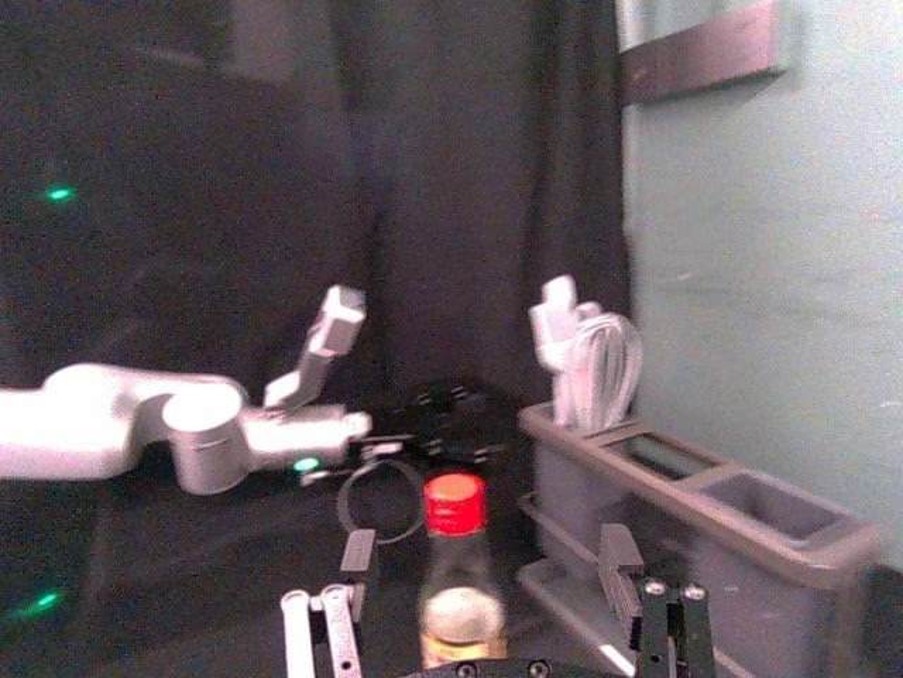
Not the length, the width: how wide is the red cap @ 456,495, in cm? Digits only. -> 3.2
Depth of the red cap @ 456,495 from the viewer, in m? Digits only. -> 0.302
